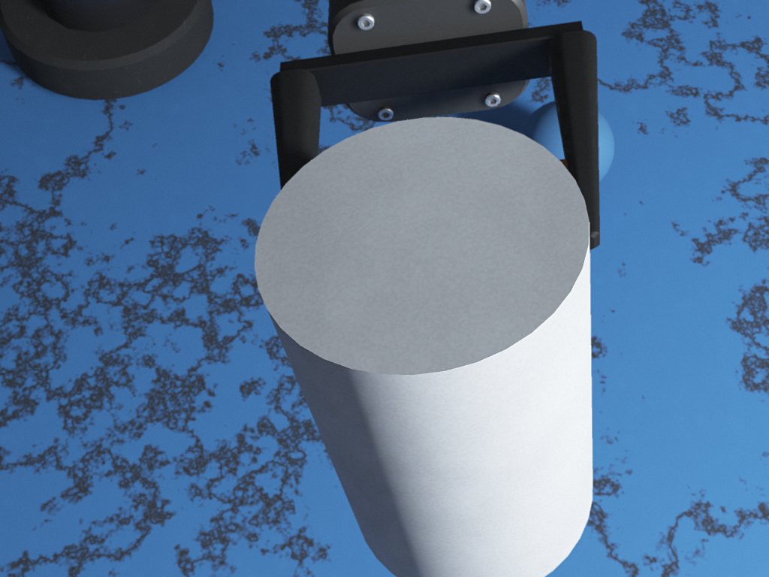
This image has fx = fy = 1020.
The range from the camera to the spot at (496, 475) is 21.0 cm.
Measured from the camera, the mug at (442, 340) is 18.2 cm away.
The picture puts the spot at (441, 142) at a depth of 21.3 cm.
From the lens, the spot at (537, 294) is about 18.4 cm away.
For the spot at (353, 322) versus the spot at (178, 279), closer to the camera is the spot at (353, 322).
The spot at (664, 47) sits 68.3 cm from the camera.
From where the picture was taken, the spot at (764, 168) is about 63.1 cm away.
